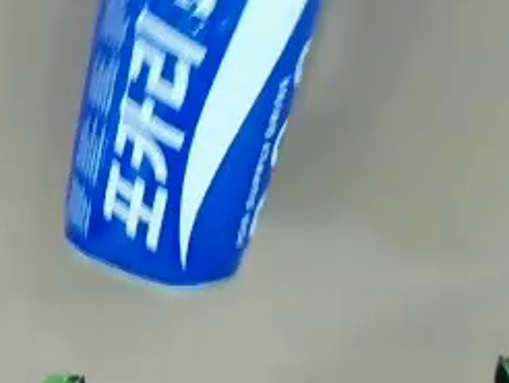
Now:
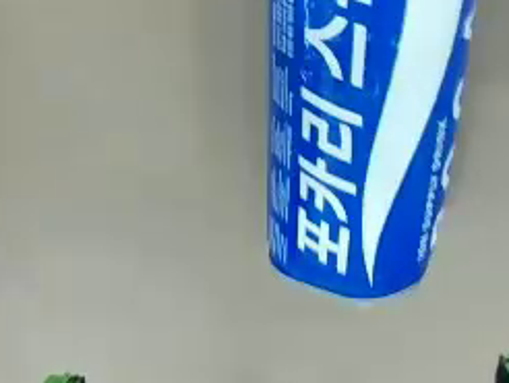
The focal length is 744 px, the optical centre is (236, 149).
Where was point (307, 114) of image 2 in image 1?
[140, 47]
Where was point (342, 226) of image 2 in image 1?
[160, 187]
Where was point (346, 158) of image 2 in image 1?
[178, 101]
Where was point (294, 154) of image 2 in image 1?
[116, 96]
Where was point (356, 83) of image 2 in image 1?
[206, 10]
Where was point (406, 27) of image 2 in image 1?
out of view
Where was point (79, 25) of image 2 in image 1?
out of view
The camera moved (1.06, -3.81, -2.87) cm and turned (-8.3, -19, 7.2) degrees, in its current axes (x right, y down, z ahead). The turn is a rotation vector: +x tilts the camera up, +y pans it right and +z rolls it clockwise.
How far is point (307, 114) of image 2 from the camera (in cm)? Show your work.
In image 1: (140, 47)
Lens distortion: small
With the camera's turn undone = (140, 47) rotated by (8.3, 19, -7.2) degrees = (370, -71)
Disparity in y = -71 − 114 = -185 px
Pixels from centre = -71 − 149 = -220 px
Depth = (focal length × move down − pixels from centre × move ahead) ÷ disparity = (744 × (-3.81) − (-220) × (-2.87)) ÷ (-185) = (-2834.64 − 631.4) ÷ (-185) = -3466.04 ÷ (-185) = 18.7 cm
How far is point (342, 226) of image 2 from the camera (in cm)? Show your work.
In image 1: (160, 187)
Lens distortion: small
With the camera's turn undone = (160, 187) rotated by (8.3, 19, -7.2) degrees = (409, 71)
Disparity in y = 71 − 226 = -155 px
Pixels from centre = 71 − 149 = -78 px
Depth = (focal length × move down − pixels from centre × move ahead) ÷ disparity = (744 × (-3.81) − (-78) × (-2.87)) ÷ (-155) = (-2834.64 − 223.86) ÷ (-155) = -3058.5 ÷ (-155) = 19.7 cm
